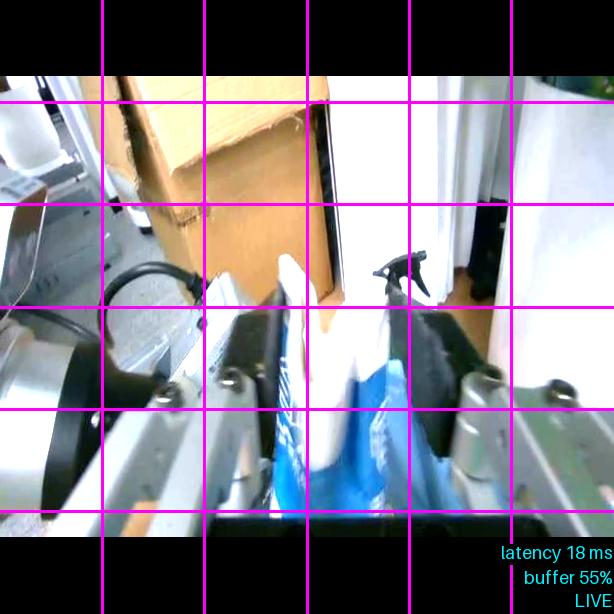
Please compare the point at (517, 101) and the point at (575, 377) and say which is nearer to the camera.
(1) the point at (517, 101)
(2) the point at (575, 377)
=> 2
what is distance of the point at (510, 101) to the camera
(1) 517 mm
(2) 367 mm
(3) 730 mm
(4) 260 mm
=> 3
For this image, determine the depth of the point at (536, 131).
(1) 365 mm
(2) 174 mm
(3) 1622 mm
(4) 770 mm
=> 1
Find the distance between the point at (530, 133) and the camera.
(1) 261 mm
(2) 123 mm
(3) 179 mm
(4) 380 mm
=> 4
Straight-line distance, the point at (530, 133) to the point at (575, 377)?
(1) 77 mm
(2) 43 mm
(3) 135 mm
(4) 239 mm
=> 4
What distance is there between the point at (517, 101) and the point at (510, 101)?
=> 14 mm
